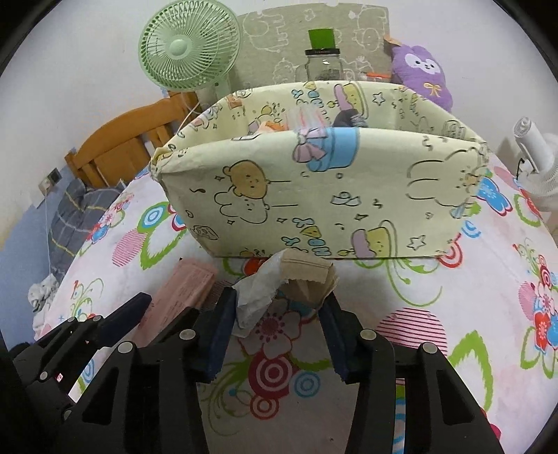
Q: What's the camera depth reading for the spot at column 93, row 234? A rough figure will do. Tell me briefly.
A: Estimated at 256 mm.
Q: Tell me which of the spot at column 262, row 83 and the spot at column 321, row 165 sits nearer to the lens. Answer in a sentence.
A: It looks like the spot at column 321, row 165 is nearer.
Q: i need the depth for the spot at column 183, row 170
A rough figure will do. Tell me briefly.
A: 96 mm or so.
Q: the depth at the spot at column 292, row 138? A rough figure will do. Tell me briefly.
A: Roughly 82 mm from the viewpoint.
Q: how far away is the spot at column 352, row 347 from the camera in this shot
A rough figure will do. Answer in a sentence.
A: It's roughly 70 mm from the lens.
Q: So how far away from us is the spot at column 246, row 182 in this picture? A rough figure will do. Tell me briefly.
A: 101 mm, roughly.
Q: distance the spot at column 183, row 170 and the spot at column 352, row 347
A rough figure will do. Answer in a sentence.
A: I get 109 mm.
